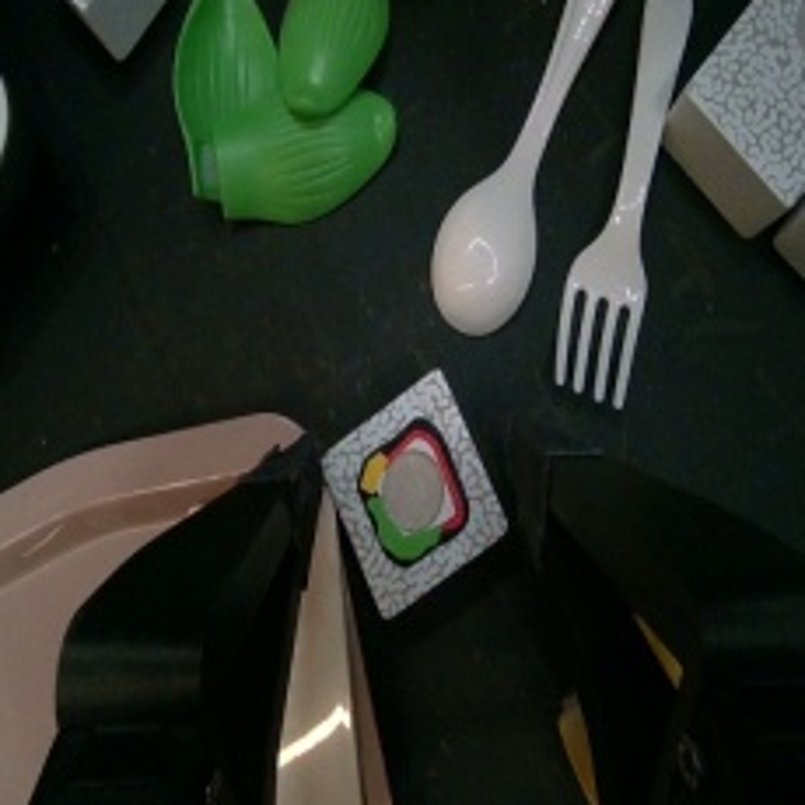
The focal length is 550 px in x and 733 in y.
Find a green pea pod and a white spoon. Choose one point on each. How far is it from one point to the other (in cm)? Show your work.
Green pea pod: at (288, 96), depth ≈ 16.7 cm
White spoon: at (516, 183), depth ≈ 16.1 cm
Difference in the image plane ≈ 7.1 cm
Depth difference = 16.7 - 16.1 = 0.6 cm
Distance = √(difference in the image plane² + depth difference²) = √(7.1² + 0.6²) = 7.1 cm
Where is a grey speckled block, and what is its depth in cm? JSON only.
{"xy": [771, 113], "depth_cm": 14.1}
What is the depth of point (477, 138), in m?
0.17
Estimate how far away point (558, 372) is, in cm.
15.6
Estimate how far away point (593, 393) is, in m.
0.15
